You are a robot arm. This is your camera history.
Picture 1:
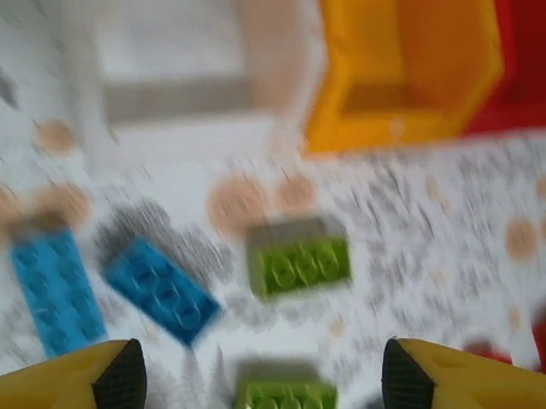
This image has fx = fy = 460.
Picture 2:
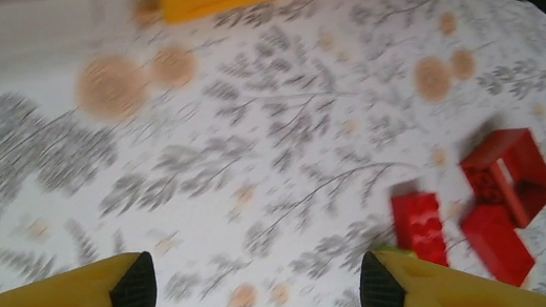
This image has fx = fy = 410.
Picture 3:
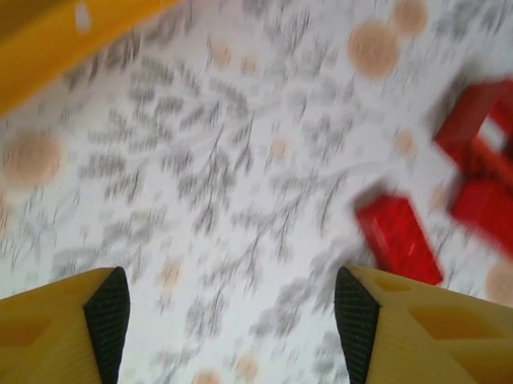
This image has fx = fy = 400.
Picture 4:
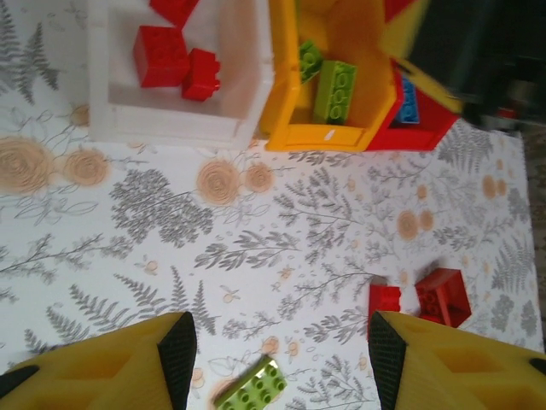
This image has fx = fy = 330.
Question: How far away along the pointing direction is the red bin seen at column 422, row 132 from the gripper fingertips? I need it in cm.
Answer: 31.8

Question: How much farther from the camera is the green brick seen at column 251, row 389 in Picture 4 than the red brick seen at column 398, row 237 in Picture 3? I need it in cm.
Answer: 5.0

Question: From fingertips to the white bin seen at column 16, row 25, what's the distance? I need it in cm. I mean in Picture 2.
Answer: 18.2

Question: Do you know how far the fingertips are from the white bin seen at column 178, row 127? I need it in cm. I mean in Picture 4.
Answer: 19.5

